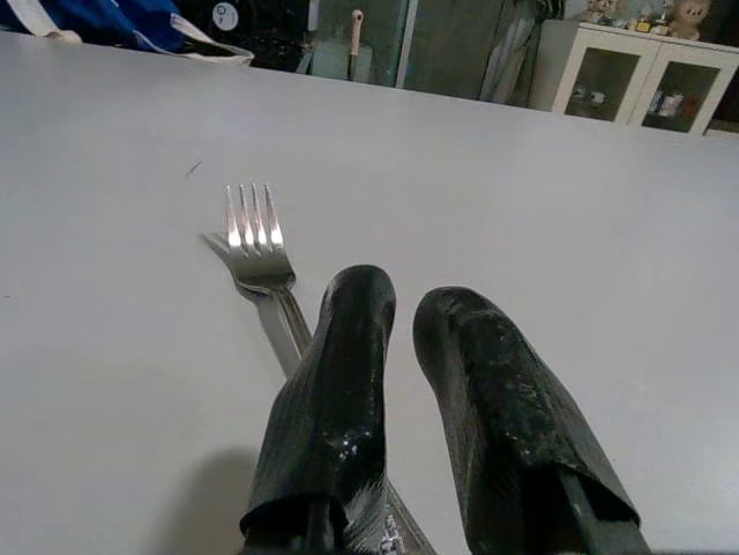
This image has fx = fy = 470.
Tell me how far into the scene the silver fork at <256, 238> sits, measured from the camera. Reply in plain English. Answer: Roughly 20.4 cm from the viewpoint.
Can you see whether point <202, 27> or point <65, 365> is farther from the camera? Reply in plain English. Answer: It would be point <202, 27>.
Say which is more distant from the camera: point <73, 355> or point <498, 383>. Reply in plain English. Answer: Looks like point <73, 355>.
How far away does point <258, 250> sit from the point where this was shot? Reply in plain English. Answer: Depth: 19.7 cm.
